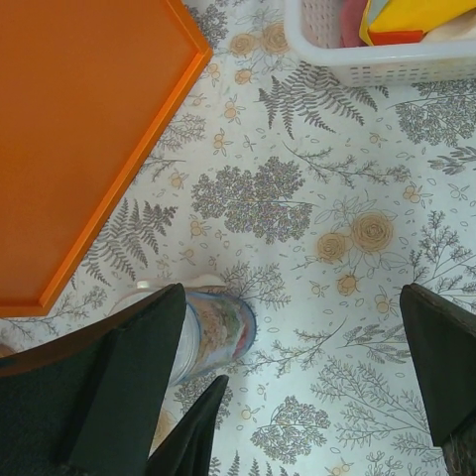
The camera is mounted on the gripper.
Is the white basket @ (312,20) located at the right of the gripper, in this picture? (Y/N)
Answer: Y
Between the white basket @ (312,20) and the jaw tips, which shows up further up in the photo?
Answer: the white basket @ (312,20)
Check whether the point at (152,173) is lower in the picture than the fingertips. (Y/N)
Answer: N
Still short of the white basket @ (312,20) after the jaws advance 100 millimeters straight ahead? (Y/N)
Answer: Y
